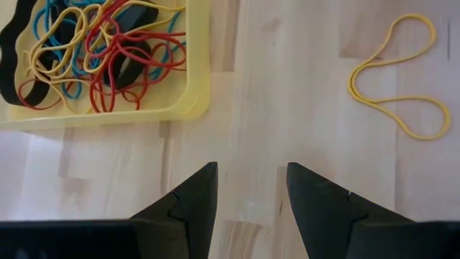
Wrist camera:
distance from fingertips to the translucent yellow plastic bin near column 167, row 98:
6 inches
